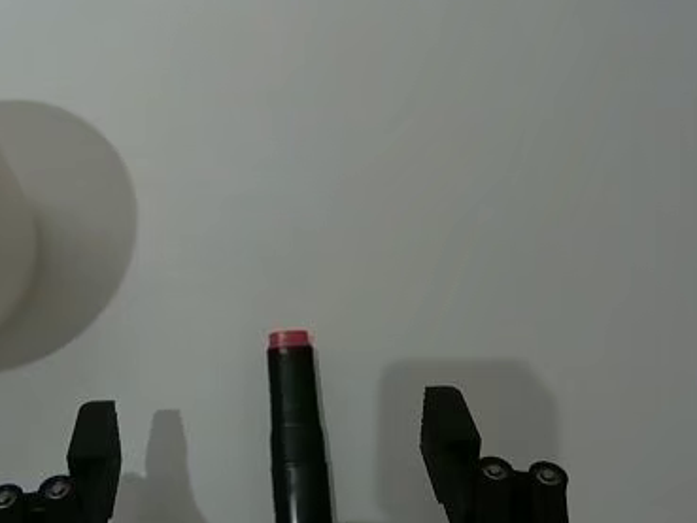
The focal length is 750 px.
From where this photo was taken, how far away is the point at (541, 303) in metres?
0.259m

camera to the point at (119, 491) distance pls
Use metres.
0.225m

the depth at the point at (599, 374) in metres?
0.256m

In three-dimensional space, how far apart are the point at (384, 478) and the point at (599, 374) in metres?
0.078m

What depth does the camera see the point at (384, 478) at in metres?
0.237m

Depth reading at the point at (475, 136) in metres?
0.271m

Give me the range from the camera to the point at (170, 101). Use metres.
0.259m

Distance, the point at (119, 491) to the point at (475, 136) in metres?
0.168m

